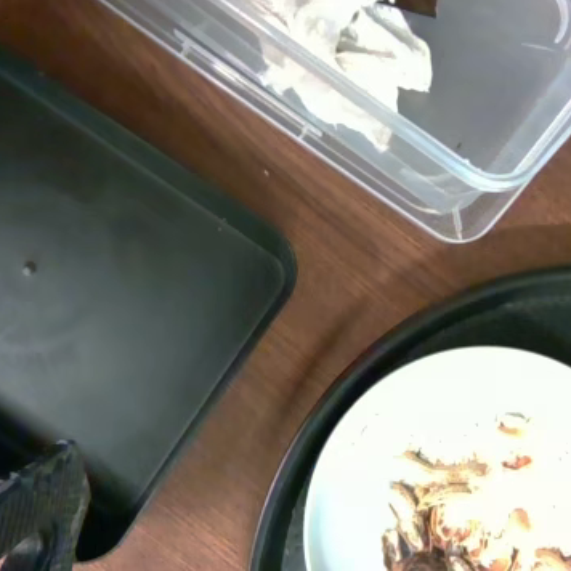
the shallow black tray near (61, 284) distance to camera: 29.3 centimetres
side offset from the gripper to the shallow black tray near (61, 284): 15.9 centimetres to the left
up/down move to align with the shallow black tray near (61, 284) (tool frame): 5.7 centimetres down
